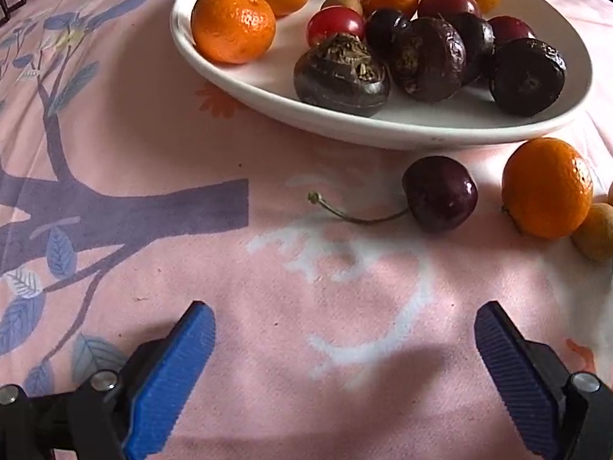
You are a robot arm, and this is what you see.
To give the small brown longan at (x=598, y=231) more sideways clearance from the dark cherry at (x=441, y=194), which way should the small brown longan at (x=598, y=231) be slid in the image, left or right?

Right.

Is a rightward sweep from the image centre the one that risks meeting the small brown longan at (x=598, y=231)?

Yes.

